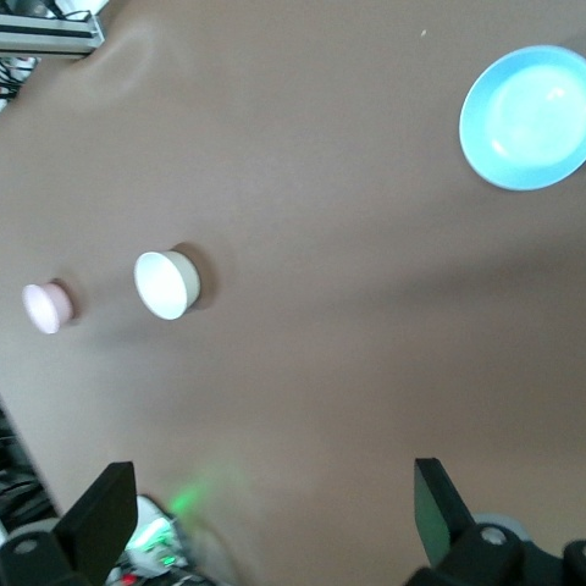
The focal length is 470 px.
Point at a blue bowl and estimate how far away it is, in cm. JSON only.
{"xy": [536, 109], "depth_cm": 44.2}
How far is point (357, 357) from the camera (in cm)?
66.3
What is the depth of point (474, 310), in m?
0.548
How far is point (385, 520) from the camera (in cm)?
74.0
